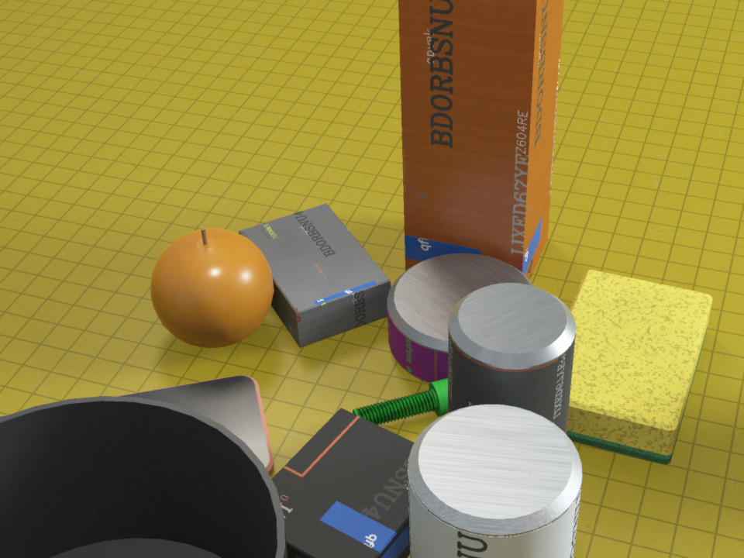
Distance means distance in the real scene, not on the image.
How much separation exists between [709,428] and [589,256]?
0.155 meters

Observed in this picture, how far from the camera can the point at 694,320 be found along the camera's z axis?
65.0 cm

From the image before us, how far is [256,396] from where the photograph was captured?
645 mm

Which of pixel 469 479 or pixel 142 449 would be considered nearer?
pixel 469 479

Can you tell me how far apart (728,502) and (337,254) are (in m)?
0.261

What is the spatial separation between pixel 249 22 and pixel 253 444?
19.36 inches

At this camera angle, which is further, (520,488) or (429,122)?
(429,122)

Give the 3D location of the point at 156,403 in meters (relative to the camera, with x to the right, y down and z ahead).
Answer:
(-0.094, 0.054, 0.520)

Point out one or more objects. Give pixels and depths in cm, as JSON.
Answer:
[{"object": "box", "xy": [347, 492], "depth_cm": 56.5}]

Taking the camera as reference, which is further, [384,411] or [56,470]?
[384,411]

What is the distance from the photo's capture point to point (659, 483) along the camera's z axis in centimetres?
59.7

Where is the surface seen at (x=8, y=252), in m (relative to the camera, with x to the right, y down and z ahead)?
(-0.234, -0.017, 0.767)

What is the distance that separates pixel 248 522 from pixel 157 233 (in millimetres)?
296

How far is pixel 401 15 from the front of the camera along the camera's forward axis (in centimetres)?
61.9

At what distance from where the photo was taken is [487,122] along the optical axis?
0.641 meters

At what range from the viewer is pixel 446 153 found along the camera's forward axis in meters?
0.663

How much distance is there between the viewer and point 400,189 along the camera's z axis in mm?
805

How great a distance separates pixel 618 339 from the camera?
64.0cm
